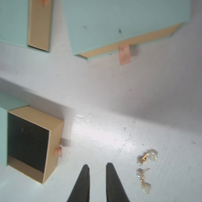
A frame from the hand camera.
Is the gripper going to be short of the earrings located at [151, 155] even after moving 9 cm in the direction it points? No
